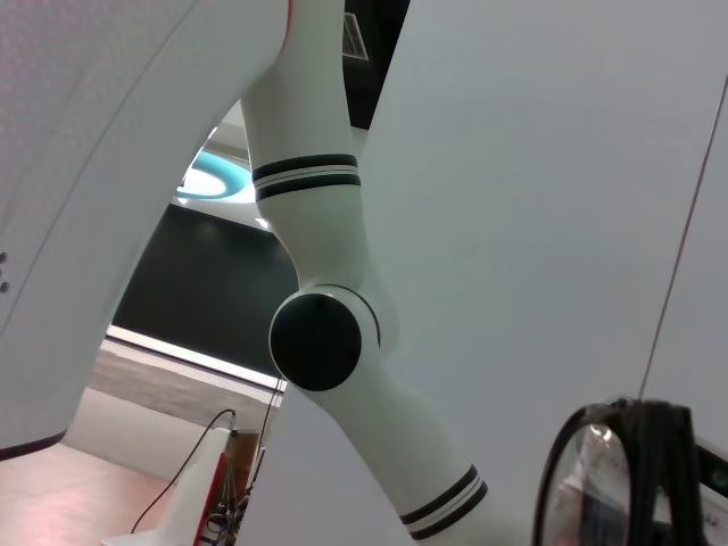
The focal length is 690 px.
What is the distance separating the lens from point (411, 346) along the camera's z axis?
726mm

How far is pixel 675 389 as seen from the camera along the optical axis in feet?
2.237

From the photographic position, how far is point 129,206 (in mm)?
259

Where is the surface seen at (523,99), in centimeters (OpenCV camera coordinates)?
(16.6, -19.2, 75.6)

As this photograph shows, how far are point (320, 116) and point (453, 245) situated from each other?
1.186ft

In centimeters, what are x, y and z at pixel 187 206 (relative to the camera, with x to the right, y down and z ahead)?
(-81.8, -30.5, 305.3)

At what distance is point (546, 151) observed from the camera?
742 mm

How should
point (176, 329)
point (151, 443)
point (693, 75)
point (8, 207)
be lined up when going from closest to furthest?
1. point (8, 207)
2. point (693, 75)
3. point (151, 443)
4. point (176, 329)

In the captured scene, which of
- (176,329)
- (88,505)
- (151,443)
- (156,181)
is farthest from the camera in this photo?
(176,329)

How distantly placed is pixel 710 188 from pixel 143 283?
255.7cm

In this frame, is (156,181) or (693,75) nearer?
(156,181)

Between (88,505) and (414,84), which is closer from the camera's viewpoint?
(414,84)

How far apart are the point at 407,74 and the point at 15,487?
1464 mm

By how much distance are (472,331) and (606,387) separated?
0.142 metres

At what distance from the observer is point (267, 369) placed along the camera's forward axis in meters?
2.773

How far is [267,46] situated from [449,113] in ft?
1.493

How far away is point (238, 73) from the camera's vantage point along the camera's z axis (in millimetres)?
313

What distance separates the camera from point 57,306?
0.235 m

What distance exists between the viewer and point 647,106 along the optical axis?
2.412 ft

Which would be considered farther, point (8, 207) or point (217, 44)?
point (217, 44)

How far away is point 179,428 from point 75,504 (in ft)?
2.300

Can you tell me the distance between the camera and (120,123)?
23.7 centimetres

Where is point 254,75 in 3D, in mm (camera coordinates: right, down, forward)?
(-57, -97, 336)
